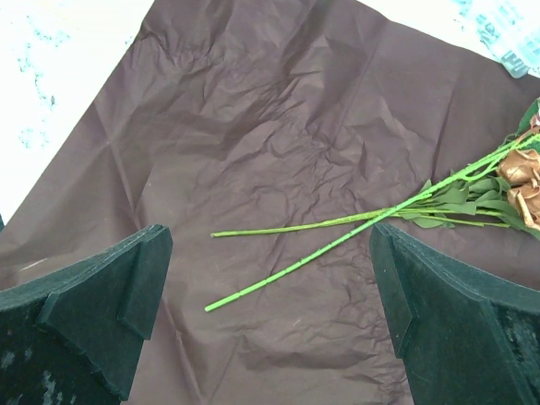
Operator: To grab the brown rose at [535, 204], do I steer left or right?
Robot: right
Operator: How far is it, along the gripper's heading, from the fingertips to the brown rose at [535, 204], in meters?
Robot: approximately 0.117 m
